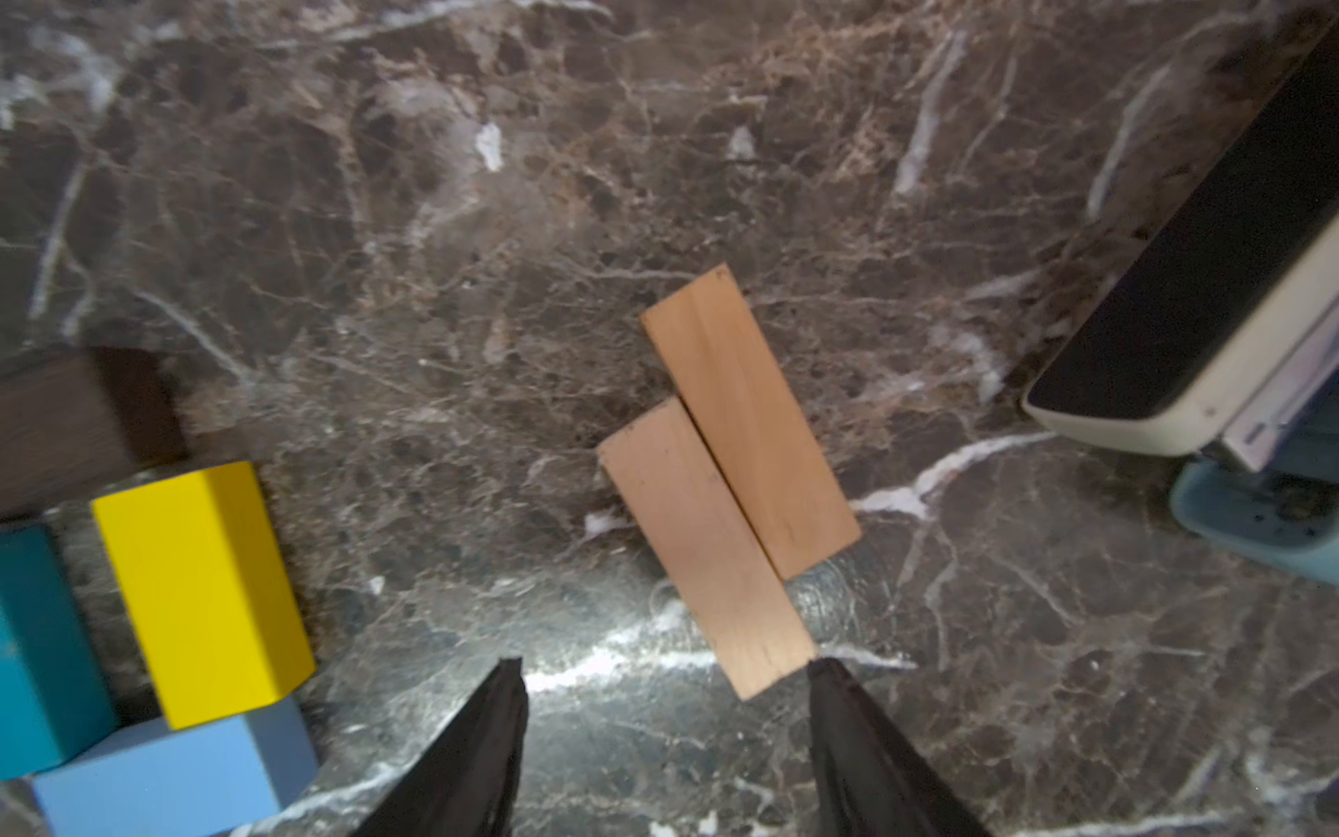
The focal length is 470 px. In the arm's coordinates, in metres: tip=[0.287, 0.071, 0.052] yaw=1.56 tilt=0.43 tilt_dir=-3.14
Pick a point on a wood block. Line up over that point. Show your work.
Wood block: at (657, 460)
Going straight down, the gripper lands at: (668, 601)
Offset right in the picture ≈ -0.003 m
Offset up in the picture ≈ 0.040 m
Picture right, in the arm's axes = (cos(yaw), sin(yaw)) = (cos(1.56), sin(1.56)) = (0.011, 1.000)
Picture up, in the arm's axes = (-sin(yaw), cos(yaw)) = (-1.000, 0.011)
Move = offset right × picture right + offset up × picture up = -0.003 × (0.011, 1.000) + 0.040 × (-1.000, 0.011) = (-0.040, -0.003) m
New position = tip + move = (0.287, 0.071) + (-0.040, -0.003) = (0.247, 0.068) m
Distance to move = √((-0.040)² + (-0.003)²) = 0.040 m
Lined up before moving (within 0.02 m)? 0.040 ≥ 0.02, so no
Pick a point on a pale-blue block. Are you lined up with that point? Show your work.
Pale-blue block: at (202, 780)
Going straight down, the gripper lands at: (668, 601)
Offset right in the picture ≈ -0.124 m
Offset up in the picture ≈ -0.040 m
Picture right, in the arm's axes = (cos(yaw), sin(yaw)) = (cos(1.56), sin(1.56)) = (0.011, 1.000)
Picture up, in the arm's axes = (-sin(yaw), cos(yaw)) = (-1.000, 0.011)
Move = offset right × picture right + offset up × picture up = -0.124 × (0.011, 1.000) + (-0.040) × (-1.000, 0.011) = (0.039, -0.124) m
New position = tip + move = (0.287, 0.071) + (0.039, -0.124) = (0.326, -0.053) m
Distance to move = √(0.039² + (-0.124)²) = 0.130 m
Lined up (within 0.02 m)? 0.130 ≥ 0.02, so no
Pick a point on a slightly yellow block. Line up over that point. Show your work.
Slightly yellow block: at (188, 533)
Going straight down, the gripper lands at: (668, 601)
Offset right in the picture ≈ -0.121 m
Offset up in the picture ≈ 0.023 m
Picture right, in the arm's axes = (cos(yaw), sin(yaw)) = (cos(1.56), sin(1.56)) = (0.011, 1.000)
Picture up, in the arm's axes = (-sin(yaw), cos(yaw)) = (-1.000, 0.011)
Move = offset right × picture right + offset up × picture up = -0.121 × (0.011, 1.000) + 0.023 × (-1.000, 0.011) = (-0.024, -0.121) m
New position = tip + move = (0.287, 0.071) + (-0.024, -0.121) = (0.263, -0.050) m
Distance to move = √((-0.024)² + (-0.121)²) = 0.123 m
Lined up before moving (within 0.02 m)? 0.123 ≥ 0.02, so no
